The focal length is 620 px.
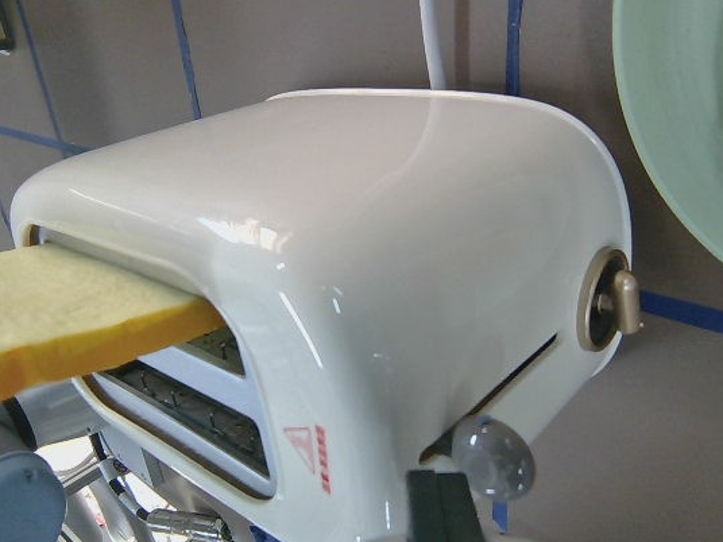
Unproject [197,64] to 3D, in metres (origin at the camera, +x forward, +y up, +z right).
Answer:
(0.415, 0.135, -0.107)

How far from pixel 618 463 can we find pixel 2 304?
276 mm

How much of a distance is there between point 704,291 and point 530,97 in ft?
0.352

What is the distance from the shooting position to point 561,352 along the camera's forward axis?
210 millimetres

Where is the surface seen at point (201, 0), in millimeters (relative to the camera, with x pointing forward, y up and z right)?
(387, 165, -97)

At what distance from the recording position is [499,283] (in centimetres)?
18.1

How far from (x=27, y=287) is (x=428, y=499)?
0.149 m

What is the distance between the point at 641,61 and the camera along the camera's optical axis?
20.7cm

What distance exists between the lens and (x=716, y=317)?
9.55 inches

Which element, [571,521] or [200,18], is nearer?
[571,521]

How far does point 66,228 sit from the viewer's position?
0.235m

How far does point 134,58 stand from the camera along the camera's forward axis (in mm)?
464

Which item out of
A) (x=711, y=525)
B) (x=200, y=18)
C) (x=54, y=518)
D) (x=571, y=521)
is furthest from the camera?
(x=54, y=518)

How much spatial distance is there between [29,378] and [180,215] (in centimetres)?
6.0

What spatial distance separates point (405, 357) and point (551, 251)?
0.073m

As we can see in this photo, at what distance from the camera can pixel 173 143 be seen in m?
0.260

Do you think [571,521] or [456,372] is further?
[571,521]

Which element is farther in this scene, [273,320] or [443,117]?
[443,117]

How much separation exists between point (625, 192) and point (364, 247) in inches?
4.93

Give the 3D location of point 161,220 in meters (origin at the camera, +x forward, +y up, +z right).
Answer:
(0.191, 0.015, -0.060)

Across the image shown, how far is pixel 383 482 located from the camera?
0.160 metres

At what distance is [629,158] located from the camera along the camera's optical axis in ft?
0.796

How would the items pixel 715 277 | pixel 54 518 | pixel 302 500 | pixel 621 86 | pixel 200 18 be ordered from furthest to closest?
1. pixel 54 518
2. pixel 200 18
3. pixel 715 277
4. pixel 621 86
5. pixel 302 500
